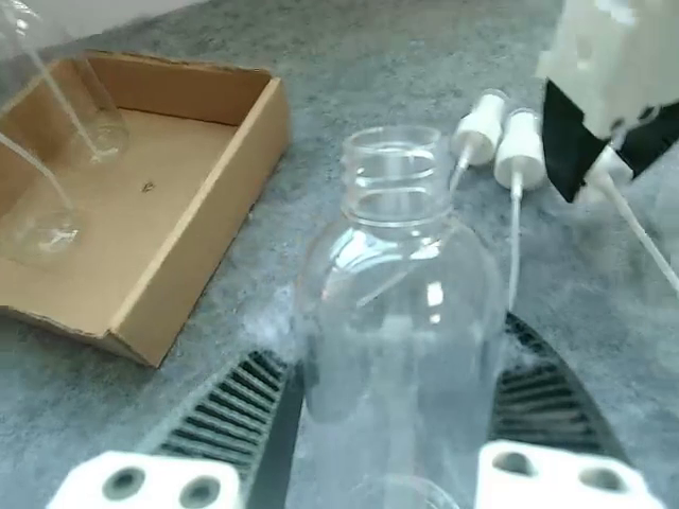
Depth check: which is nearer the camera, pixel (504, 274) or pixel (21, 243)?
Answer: pixel (504, 274)
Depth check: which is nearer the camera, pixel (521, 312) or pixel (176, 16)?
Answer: pixel (521, 312)
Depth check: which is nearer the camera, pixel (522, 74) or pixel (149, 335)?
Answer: pixel (149, 335)
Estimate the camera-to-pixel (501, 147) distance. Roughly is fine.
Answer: 24 centimetres
